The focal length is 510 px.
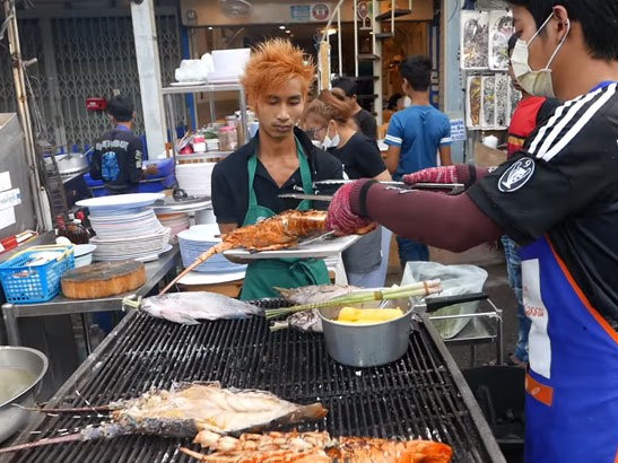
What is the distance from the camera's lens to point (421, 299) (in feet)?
8.49

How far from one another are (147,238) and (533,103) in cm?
309

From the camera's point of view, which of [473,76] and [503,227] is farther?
[473,76]

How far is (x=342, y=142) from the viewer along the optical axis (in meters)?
4.89

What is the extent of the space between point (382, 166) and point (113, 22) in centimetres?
820

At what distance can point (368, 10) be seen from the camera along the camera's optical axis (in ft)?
36.3

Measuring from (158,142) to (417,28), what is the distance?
26.1ft

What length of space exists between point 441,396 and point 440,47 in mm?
9332

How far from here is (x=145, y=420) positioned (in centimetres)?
161

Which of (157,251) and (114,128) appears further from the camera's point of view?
(114,128)

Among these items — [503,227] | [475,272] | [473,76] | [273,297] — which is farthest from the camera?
[473,76]

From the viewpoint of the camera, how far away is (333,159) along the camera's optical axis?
10.2ft

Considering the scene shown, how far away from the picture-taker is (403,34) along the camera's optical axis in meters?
14.3

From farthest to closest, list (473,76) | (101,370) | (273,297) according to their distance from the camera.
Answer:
(473,76) > (273,297) > (101,370)

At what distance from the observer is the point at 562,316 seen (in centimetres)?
166

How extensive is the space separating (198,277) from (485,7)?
5.08m

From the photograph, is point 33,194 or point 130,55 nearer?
point 33,194

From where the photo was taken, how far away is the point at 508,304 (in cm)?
616

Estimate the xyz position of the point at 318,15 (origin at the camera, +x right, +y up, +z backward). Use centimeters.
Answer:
(20, 487, -1159)

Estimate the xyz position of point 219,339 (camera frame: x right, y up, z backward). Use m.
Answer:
(-0.40, -0.49, -2.32)

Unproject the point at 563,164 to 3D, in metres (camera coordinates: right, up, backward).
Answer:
(0.71, 0.19, -1.44)

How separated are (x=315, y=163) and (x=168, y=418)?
1.80 m

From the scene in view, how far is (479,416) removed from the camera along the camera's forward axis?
63.4 inches
